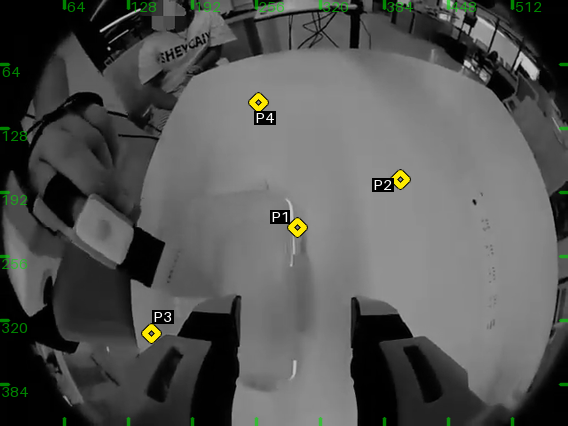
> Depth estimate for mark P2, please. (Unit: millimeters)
220
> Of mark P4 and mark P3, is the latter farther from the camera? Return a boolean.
False
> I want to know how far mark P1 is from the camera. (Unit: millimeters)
218
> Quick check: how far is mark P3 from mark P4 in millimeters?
448
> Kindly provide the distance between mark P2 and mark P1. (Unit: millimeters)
155
